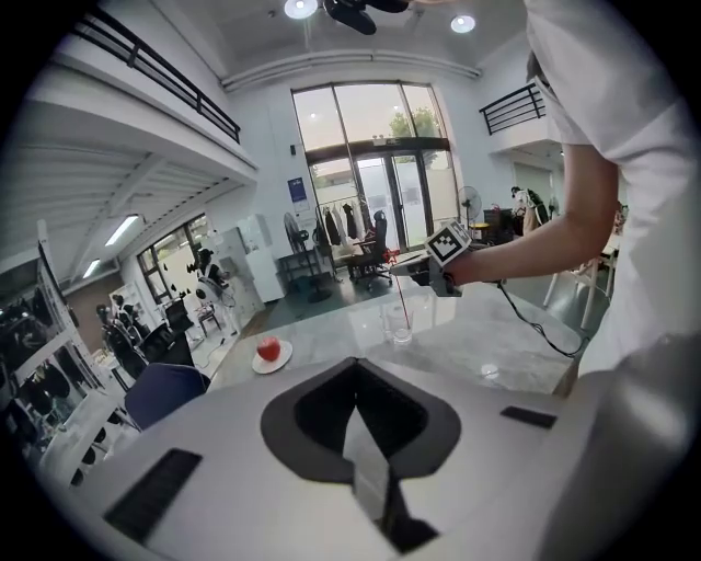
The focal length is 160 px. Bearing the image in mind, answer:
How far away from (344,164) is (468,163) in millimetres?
2973

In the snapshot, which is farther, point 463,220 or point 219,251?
point 463,220

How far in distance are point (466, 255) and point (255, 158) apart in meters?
3.879

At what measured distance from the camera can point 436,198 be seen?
3.549m

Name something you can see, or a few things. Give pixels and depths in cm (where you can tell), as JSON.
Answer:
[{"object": "cup", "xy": [398, 325], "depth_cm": 44.5}, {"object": "stick", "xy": [403, 305]}]

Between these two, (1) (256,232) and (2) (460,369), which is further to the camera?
(1) (256,232)

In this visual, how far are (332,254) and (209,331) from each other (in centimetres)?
320.2

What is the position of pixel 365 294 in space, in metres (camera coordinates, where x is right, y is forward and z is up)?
(0.184, 2.493, -0.235)

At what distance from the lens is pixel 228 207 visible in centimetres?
275.1

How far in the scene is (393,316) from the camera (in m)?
0.445

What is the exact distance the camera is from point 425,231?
3830 millimetres

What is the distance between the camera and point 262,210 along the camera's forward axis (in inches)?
114.88

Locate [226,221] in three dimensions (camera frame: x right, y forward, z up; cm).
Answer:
(-260.7, 282.7, 117.1)

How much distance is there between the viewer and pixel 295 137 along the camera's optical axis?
2.583m

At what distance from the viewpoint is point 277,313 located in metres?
2.517

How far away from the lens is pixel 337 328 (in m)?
0.603

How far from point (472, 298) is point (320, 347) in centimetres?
58.9

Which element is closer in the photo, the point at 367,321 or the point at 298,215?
the point at 367,321
